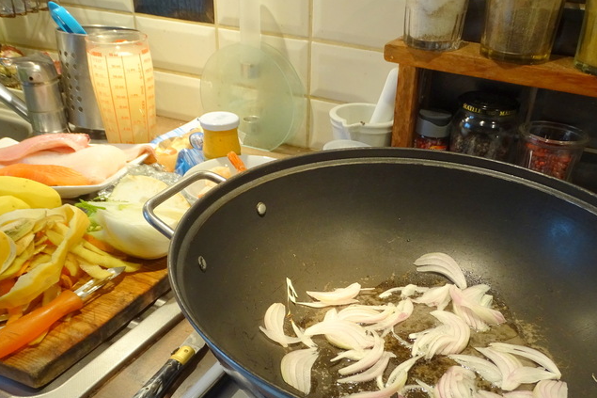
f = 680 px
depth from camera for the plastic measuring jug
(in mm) Roughly 890mm.
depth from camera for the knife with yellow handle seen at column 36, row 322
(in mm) Roughly 616mm.
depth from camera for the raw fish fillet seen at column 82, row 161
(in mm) Roughly 836mm.
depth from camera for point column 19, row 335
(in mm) Roughly 599mm.
